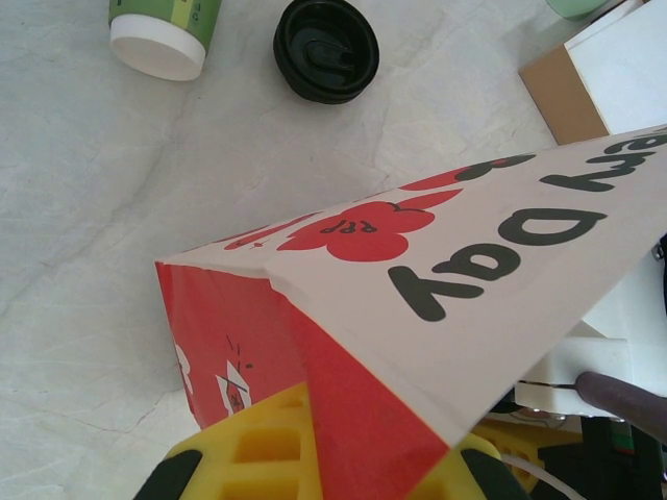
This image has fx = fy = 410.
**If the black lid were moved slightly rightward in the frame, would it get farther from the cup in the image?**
Yes.

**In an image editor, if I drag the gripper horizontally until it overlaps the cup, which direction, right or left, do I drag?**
Left.

